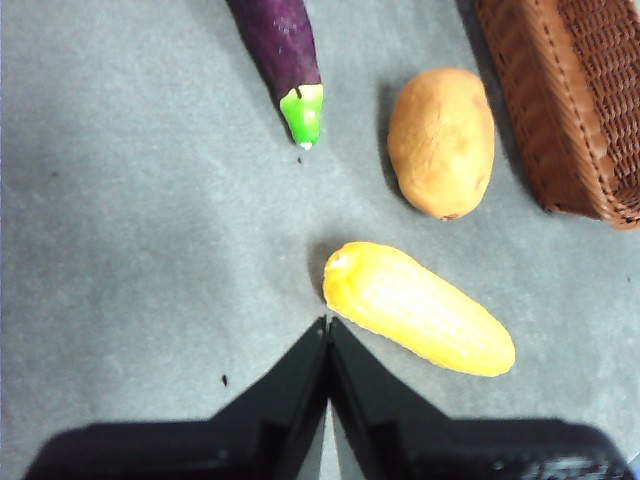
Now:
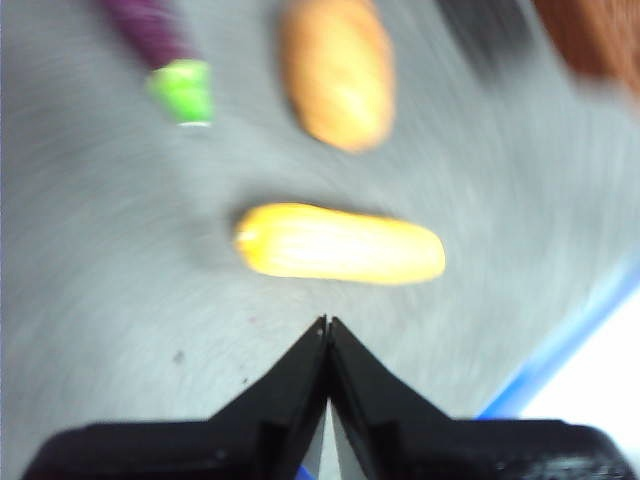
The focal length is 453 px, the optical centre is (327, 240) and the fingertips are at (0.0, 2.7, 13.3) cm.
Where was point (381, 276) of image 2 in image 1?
[446, 357]
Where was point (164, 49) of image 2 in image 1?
[298, 68]
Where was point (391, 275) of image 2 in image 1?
[456, 359]
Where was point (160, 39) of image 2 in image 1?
[296, 59]
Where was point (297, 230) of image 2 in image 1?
[393, 271]
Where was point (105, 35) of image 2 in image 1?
[236, 55]
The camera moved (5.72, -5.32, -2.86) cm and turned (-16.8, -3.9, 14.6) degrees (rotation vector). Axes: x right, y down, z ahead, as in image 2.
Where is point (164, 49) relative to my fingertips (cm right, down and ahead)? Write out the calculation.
Same point in image 1: (298, 68)
Lens distortion: small
Without the rotation = (298, 68) rotated by (16.8, 3.9, -14.6) degrees = (258, -93)
Shift in y = -93 − 49 = -142 px
Pixels from centre = -93 − 240 = -333 px
Depth = (focal length × move down − pixels from centre × move ahead) ÷ shift = (453 × (-5.32) − (-333) × (-2.86)) ÷ (-142) = (-2409.96 − 952.38) ÷ (-142) = -3362.34 ÷ (-142) = 23.7 cm
Right of the camera = (x − centre x) × depth ÷ focal length = (164 − 327) × 23.7 ÷ 453 = -8.5 cm
Down from the camera = (y − centre y) × depth ÷ focal length = (49 − 240) × 23.7 ÷ 453 = -10.0 cm
Offset = (right, down, depth) − fingertips = (-8.5, -10.0, 23.7) − (0.0, 2.7, 13.3) = (-8.5, -12.7, 10.4) cm
If I closed now, would that point be between the fingertips? no
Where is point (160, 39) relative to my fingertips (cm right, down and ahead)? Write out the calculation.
Same point in image 1: (296, 59)
Lens distortion: small
Without the rotation = (296, 59) rotated by (16.8, 3.9, -14.6) degrees = (253, -105)
Shift in y = -105 − 39 = -144 px
Pixels from centre = -105 − 240 = -345 px
Depth = (focal length × move down − pixels from centre × move ahead) ÷ shift = (453 × (-5.32) − (-345) × (-2.86)) ÷ (-144) = (-2409.96 − 986.7) ÷ (-144) = -3396.66 ÷ (-144) = 23.6 cm
Right of the camera = (x − centre x) × depth ÷ focal length = (160 − 327) × 23.6 ÷ 453 = -8.7 cm
Down from the camera = (y − centre y) × depth ÷ focal length = (39 − 240) × 23.6 ÷ 453 = -10.5 cm
Offset = (right, down, depth) − fingertips = (-8.7, -10.5, 23.6) − (0.0, 2.7, 13.3) = (-8.7, -13.2, 10.3) cm
If I closed now, would that point be between the fingertips? no
